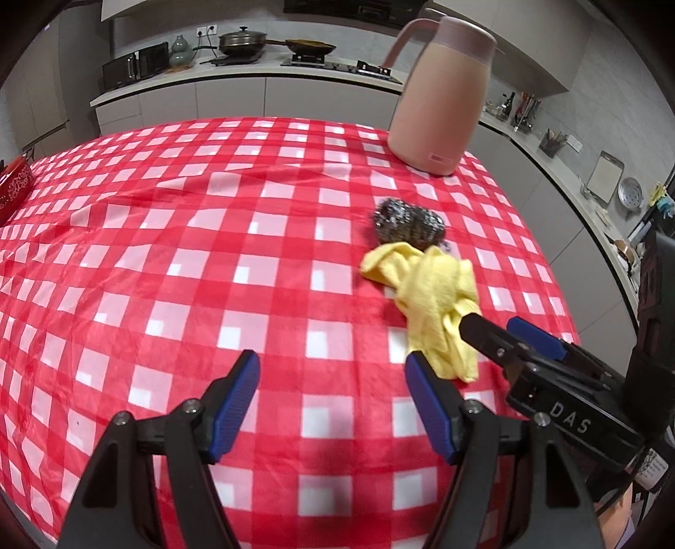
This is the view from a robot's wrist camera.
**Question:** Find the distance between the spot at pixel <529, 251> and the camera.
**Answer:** Approx. 30.5 centimetres.

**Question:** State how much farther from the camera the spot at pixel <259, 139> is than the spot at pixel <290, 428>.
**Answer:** Approx. 19.7 centimetres.

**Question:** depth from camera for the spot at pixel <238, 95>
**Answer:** Approx. 113.8 centimetres.

